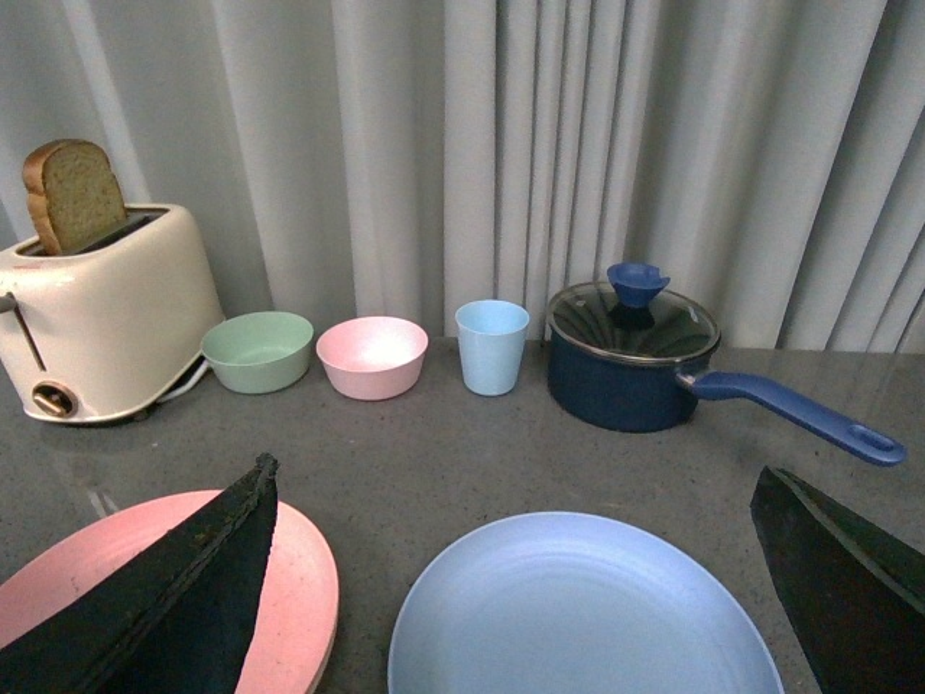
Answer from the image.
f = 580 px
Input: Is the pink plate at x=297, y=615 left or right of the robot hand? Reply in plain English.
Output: To center on the pink plate at x=297, y=615, the arm must translate left.
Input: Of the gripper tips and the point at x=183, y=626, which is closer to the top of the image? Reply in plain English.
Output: The gripper tips are closer to the top edge than the point at x=183, y=626.
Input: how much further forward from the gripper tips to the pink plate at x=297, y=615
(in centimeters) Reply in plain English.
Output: Ignoring sideways offset, the pink plate at x=297, y=615 is ahead of the fingertips along the gripper's axis by 15.5 cm.
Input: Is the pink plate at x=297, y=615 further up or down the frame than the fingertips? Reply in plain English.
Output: In the frame, the pink plate at x=297, y=615 appears further down.
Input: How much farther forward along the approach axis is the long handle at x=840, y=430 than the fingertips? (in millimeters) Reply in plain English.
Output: The long handle at x=840, y=430 lies ahead of the gripper tips, along the gripper axis, by 255 mm.
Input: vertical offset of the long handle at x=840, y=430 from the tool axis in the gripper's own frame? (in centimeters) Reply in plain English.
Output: The up/down move of the end effector in its own frame that lines it up with the long handle at x=840, y=430 is 18.5 cm down.
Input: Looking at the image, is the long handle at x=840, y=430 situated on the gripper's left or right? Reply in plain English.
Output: To reach the long handle at x=840, y=430, the hand has to go right.
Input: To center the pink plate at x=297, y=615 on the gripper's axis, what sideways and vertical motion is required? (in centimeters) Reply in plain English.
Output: The in-plane displacement from the gripper axis to the pink plate at x=297, y=615 amounts to 11.4 cm left and 25.6 cm down.
